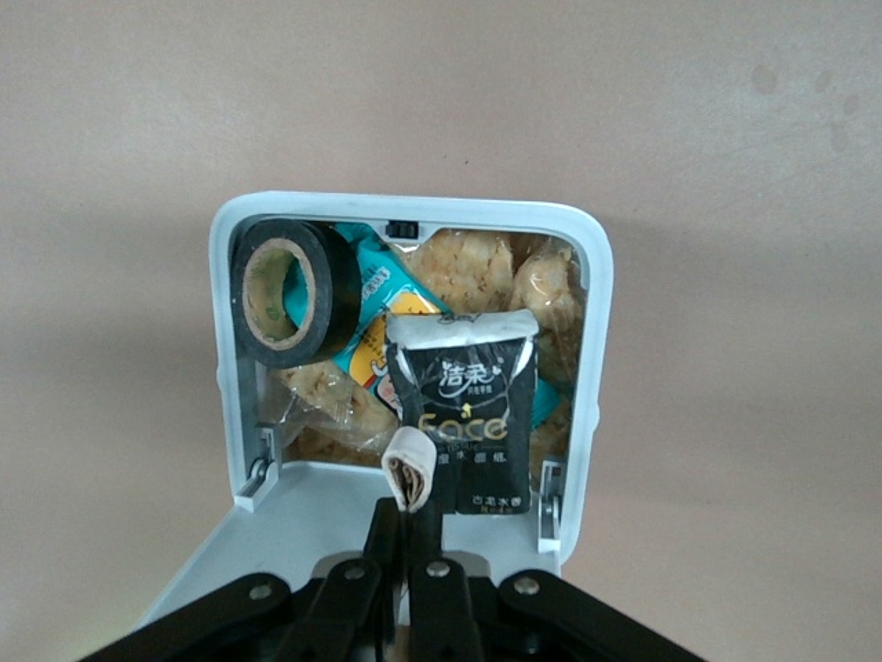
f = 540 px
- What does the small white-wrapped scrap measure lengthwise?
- Looks like 2.6 centimeters.
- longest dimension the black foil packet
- It's 7.4 centimeters long.
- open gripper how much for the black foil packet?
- Approximately 4.5 centimeters.
